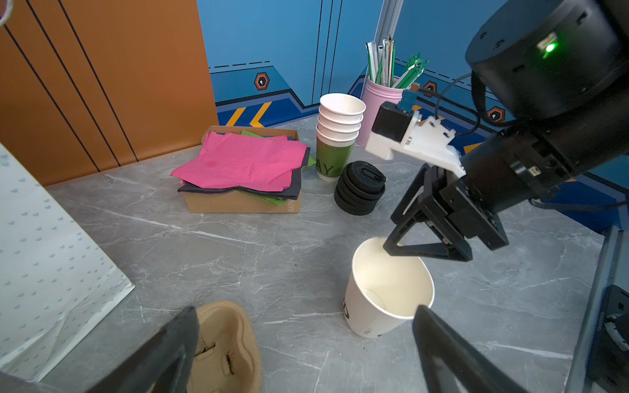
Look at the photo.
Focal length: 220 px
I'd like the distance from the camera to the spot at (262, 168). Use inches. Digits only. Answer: 17
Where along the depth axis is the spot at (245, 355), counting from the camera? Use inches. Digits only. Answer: 9
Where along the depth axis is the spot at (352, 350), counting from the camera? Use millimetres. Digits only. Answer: 283
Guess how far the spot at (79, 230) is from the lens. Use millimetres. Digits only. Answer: 223
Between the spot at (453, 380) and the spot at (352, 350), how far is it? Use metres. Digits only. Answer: 0.24
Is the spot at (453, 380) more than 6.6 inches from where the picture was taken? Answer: No
